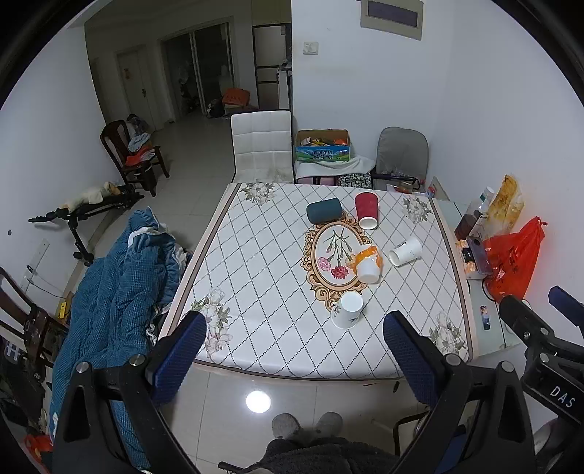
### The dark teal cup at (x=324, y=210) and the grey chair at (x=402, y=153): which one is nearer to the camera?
The dark teal cup is the nearer one.

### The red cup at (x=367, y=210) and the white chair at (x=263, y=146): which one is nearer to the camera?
The red cup is the nearer one.

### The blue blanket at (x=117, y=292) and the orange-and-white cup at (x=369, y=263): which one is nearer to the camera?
The orange-and-white cup is the nearer one.

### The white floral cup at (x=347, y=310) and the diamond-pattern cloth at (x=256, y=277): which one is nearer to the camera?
The white floral cup is the nearer one.

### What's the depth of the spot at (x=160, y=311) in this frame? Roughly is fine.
I'd estimate 92 cm.

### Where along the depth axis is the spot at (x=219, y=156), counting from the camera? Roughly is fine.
About 257 cm from the camera.

